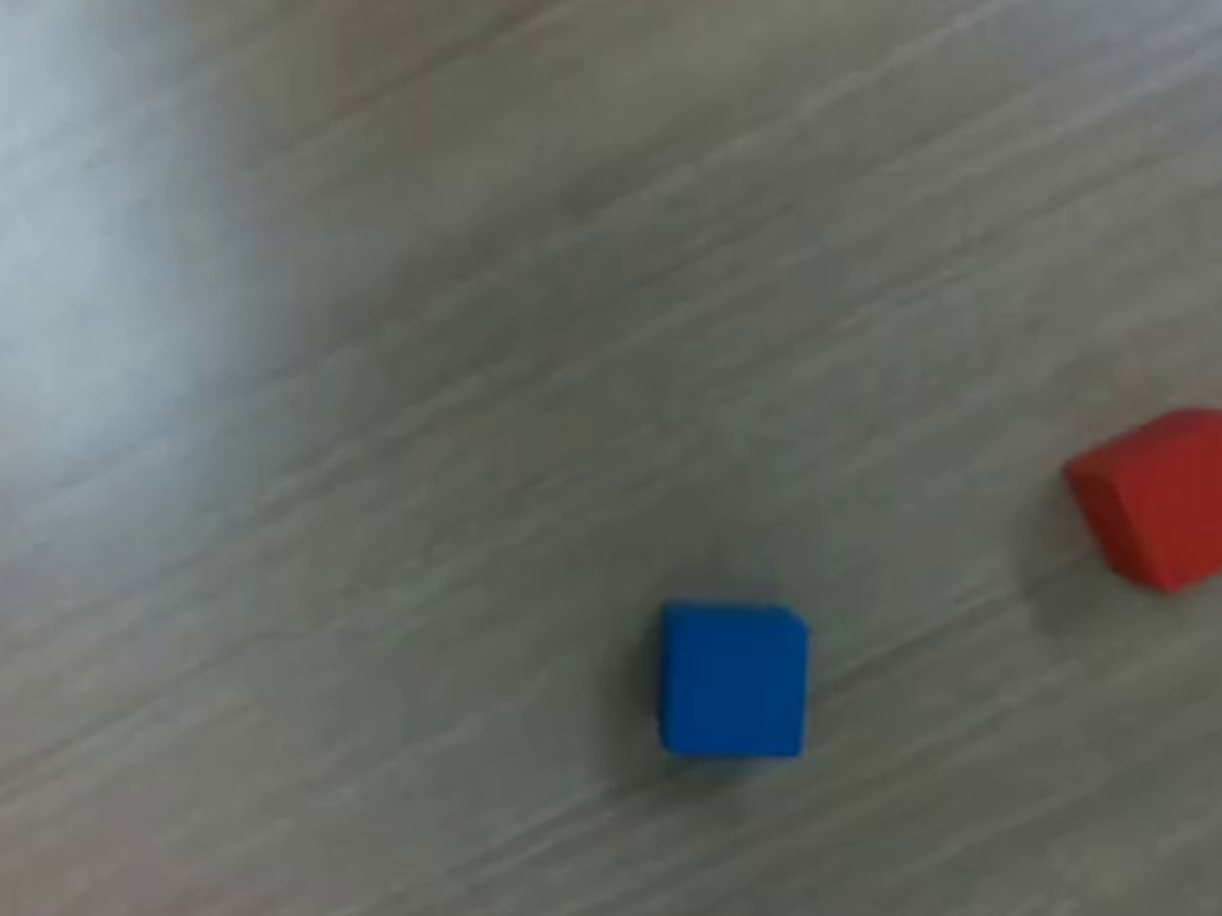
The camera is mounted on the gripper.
**To slide the red cube at (1177, 501) toward the centre of the photo, which side of it should I push, left or right?**
right

**If the photo were rotated 180 degrees, which side would the red cube at (1177, 501) end up on, right or left?**
left

